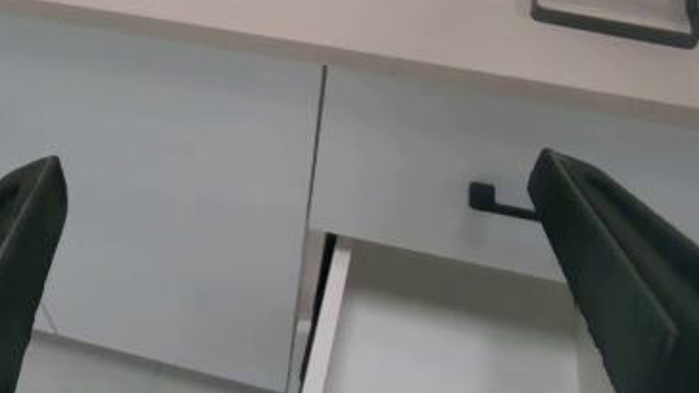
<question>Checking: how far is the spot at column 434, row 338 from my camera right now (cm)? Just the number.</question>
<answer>73.7</answer>
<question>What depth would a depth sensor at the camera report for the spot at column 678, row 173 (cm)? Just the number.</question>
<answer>47.1</answer>
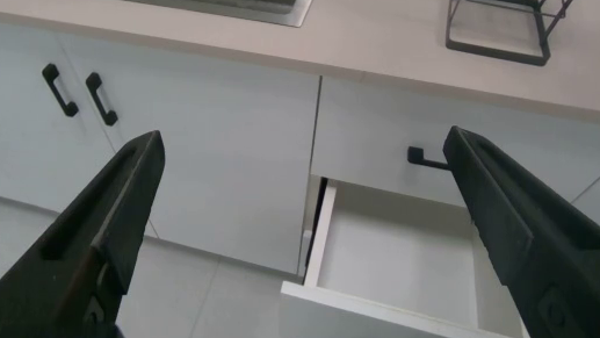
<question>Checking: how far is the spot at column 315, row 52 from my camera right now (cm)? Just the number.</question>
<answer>41.4</answer>
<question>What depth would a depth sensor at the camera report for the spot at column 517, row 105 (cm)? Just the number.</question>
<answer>39.9</answer>
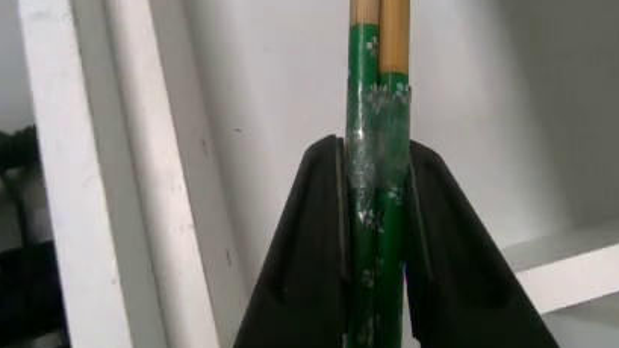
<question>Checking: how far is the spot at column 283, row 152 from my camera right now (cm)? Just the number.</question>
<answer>32.1</answer>
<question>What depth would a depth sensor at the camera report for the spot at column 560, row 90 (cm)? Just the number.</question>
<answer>35.3</answer>
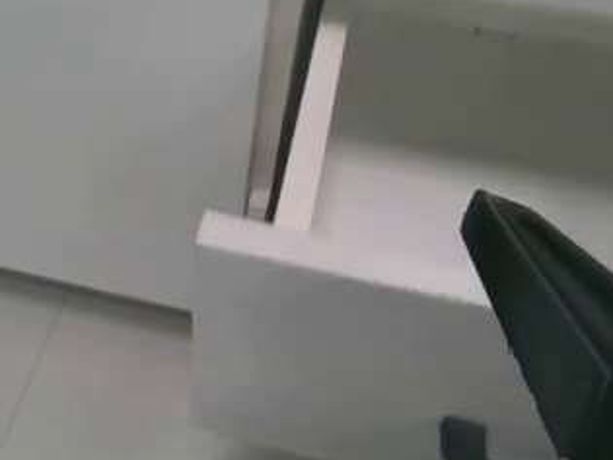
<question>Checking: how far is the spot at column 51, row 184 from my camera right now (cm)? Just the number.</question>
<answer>51.6</answer>
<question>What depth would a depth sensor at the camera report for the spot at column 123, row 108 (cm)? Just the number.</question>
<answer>44.2</answer>
